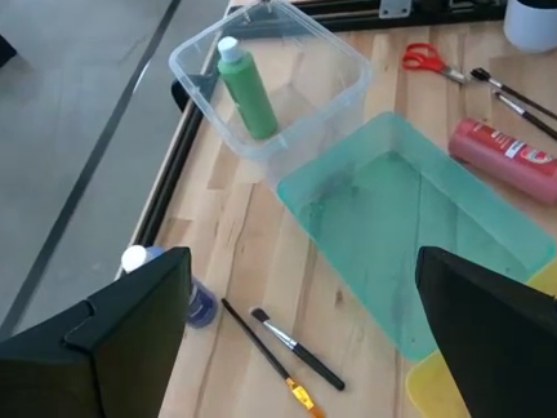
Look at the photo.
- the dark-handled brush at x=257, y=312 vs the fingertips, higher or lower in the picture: lower
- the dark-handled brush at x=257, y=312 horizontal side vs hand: left
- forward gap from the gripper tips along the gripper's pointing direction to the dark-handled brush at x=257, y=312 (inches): 12.9
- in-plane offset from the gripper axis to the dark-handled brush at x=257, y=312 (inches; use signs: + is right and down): (-1.0, 10.1)
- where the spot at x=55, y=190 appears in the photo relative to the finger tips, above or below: above
